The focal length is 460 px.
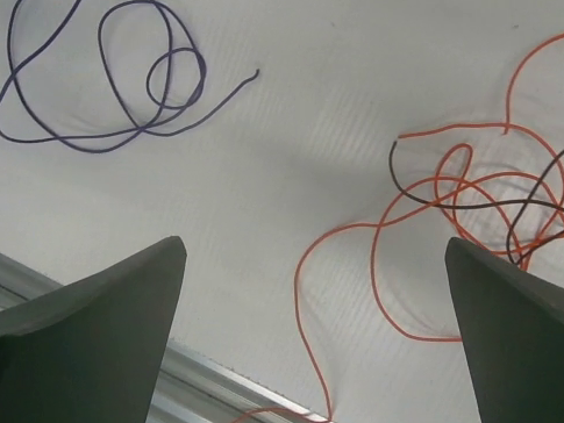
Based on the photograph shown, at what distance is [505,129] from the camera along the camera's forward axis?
0.247 m

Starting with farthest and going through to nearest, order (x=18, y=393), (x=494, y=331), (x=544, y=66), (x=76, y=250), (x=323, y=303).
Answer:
(x=76, y=250)
(x=323, y=303)
(x=544, y=66)
(x=494, y=331)
(x=18, y=393)

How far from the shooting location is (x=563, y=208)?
24.6 centimetres

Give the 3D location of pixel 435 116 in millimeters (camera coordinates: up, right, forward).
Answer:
(55, 89, 255)

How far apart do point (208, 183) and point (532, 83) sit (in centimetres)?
19.9

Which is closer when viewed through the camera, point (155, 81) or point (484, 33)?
point (484, 33)

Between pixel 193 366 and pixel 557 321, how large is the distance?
274 mm

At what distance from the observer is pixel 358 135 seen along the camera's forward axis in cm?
26.7

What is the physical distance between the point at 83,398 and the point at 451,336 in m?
0.232

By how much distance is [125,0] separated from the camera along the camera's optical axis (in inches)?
11.27

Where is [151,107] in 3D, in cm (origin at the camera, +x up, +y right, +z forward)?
(6.7, -8.1, 29.4)

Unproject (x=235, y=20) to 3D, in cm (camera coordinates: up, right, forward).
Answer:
(11.5, -2.7, 27.3)

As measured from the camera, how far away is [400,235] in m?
0.270

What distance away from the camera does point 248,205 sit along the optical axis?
28.9 centimetres

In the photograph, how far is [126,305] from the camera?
111 mm

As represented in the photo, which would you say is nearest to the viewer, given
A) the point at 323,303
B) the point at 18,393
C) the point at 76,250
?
the point at 18,393

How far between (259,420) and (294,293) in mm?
94

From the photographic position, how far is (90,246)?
1.050ft

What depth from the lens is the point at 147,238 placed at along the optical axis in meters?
0.309

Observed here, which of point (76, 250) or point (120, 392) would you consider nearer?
point (120, 392)

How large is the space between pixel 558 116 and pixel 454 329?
137 mm

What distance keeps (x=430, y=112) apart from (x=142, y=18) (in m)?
0.185

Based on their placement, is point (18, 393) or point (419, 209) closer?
point (18, 393)
